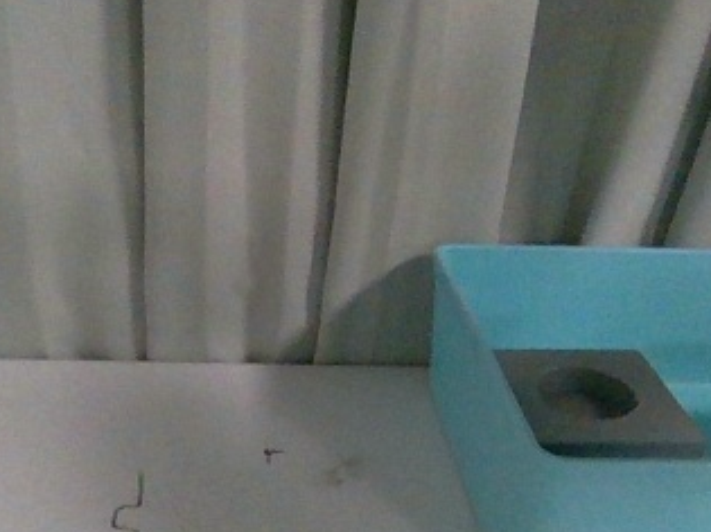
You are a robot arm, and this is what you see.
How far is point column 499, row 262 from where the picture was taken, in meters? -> It's about 0.609 m away.
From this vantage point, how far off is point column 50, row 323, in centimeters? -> 60.8 cm or so.
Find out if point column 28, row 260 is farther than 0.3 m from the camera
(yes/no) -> Yes
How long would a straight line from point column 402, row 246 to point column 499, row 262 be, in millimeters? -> ~64 mm
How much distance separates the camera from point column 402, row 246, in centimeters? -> Approximately 60.4 cm.
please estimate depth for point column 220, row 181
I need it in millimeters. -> About 567 mm.
